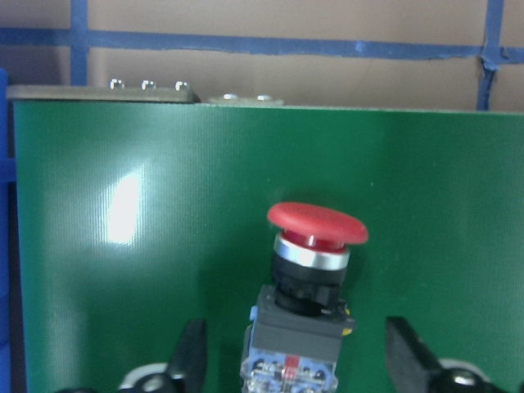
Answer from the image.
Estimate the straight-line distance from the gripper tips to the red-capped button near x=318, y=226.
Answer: 5 cm
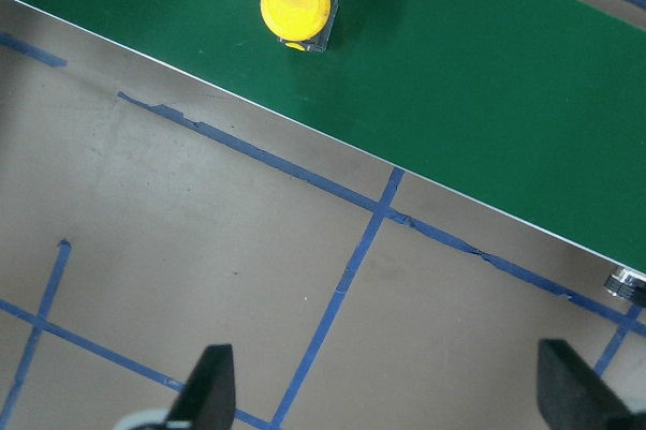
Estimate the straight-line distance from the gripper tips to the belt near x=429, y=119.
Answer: 21 cm
